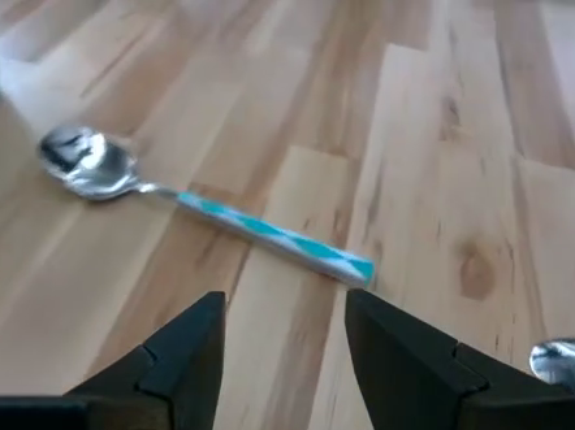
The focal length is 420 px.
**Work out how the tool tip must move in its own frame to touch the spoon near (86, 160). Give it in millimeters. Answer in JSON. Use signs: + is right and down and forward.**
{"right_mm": -95, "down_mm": -19, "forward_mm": 117}

